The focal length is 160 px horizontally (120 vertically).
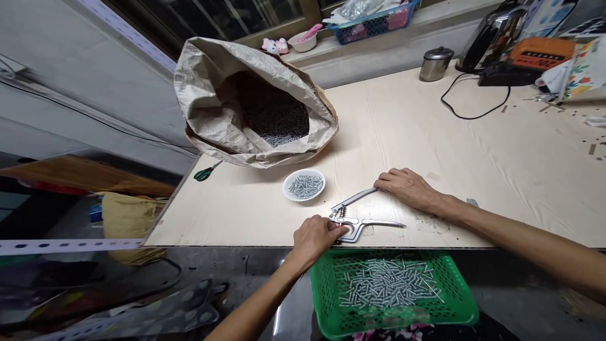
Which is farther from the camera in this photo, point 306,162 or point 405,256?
point 306,162

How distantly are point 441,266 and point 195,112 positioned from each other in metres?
0.660

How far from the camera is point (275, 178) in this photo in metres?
0.538

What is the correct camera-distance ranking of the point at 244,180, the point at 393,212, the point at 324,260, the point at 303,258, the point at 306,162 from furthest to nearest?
the point at 244,180, the point at 306,162, the point at 324,260, the point at 393,212, the point at 303,258

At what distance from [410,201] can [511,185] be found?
0.713 ft

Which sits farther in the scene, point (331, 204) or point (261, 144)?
point (261, 144)

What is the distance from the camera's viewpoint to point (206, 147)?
422 millimetres

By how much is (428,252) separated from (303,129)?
552 millimetres

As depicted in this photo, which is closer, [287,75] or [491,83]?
[287,75]

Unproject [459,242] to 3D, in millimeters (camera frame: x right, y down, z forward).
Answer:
(279, 173, 251)

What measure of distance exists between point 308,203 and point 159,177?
1.423 metres

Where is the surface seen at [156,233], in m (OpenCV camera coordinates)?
(-0.445, 0.260, 0.603)

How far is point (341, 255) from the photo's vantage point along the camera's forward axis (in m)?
0.398

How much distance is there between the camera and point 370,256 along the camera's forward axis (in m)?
0.375

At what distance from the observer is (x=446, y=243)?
25.8cm

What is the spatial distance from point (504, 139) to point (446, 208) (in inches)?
12.09

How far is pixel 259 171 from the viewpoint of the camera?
1.910 ft

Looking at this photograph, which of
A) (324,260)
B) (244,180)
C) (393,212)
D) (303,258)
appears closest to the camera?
(303,258)

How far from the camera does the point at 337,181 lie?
425mm

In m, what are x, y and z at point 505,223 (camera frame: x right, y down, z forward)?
(0.292, 0.104, 0.192)

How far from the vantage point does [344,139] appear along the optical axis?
50.4 centimetres

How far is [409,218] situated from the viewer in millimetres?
306

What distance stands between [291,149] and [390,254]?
1.374 ft
